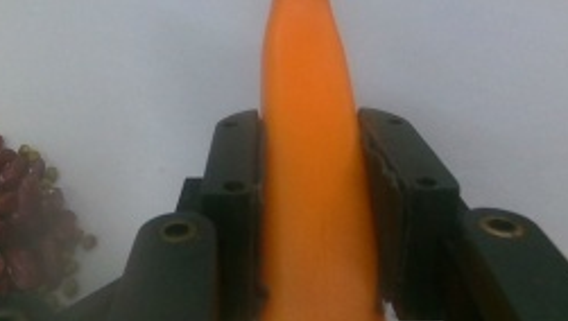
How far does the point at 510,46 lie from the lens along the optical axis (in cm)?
22.9

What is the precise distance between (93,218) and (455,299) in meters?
0.128

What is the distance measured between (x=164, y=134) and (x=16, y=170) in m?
0.053

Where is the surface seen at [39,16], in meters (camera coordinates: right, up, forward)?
(-0.114, 0.067, 0.220)

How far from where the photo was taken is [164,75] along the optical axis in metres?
0.204

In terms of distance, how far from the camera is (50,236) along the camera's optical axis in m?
0.159

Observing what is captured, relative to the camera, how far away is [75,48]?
21.0 centimetres

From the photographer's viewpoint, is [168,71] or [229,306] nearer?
[229,306]

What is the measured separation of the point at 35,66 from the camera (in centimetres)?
20.2

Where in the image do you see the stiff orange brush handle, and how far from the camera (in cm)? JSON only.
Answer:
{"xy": [308, 55], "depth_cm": 11.3}

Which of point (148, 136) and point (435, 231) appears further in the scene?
point (148, 136)

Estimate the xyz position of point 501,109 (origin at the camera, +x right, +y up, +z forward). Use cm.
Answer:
(9.0, 2.1, 20.7)

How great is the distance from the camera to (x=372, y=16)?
234 mm

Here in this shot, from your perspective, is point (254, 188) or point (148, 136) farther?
point (148, 136)

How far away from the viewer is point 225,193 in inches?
3.03

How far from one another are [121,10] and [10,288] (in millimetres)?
136

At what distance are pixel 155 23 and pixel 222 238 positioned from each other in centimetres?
17.0

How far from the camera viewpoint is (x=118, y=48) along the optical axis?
0.212 metres
